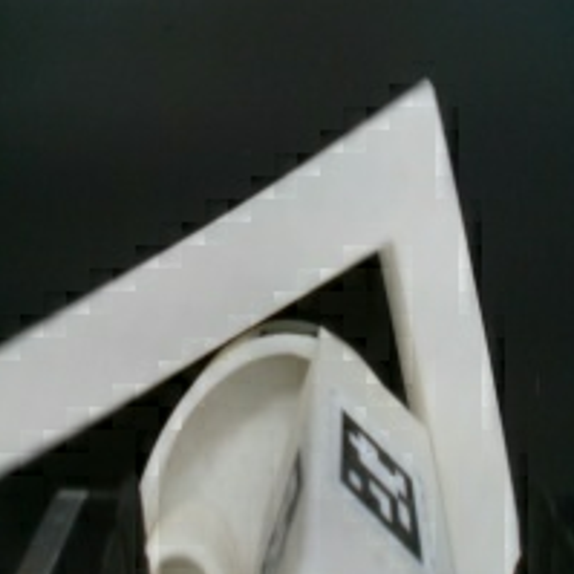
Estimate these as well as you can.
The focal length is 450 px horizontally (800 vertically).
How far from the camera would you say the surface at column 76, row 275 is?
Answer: 0.166 metres or so.
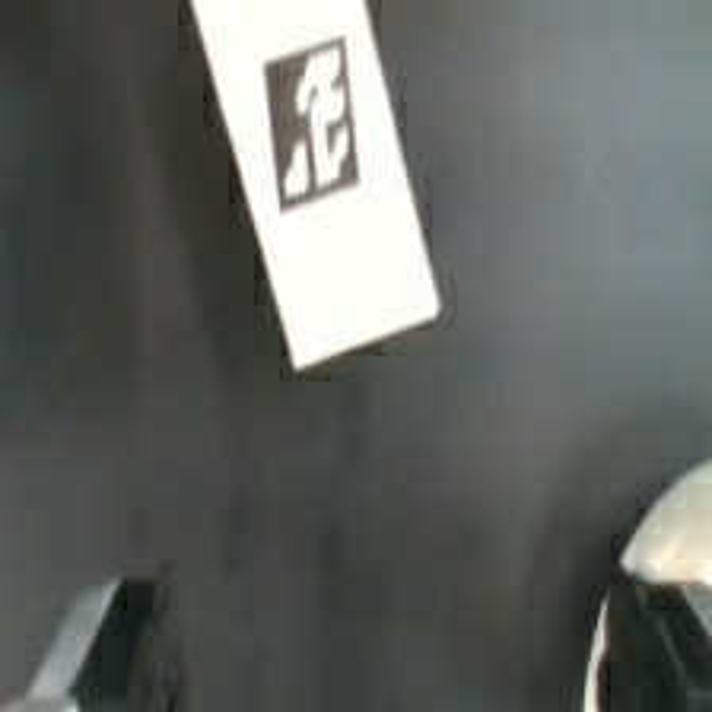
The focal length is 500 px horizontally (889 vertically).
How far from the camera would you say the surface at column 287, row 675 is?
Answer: 0.158 metres or so.
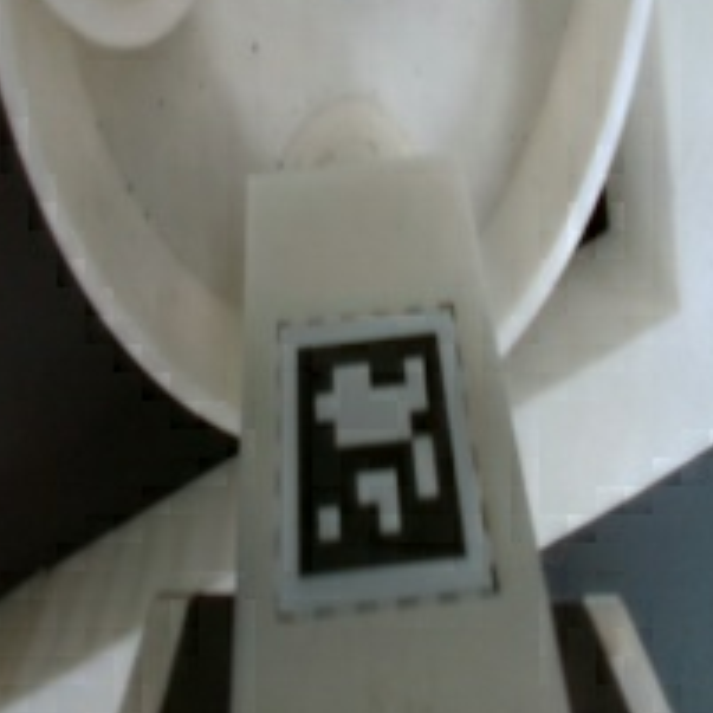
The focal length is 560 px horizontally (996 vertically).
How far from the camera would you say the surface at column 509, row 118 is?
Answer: 0.101 metres or so.
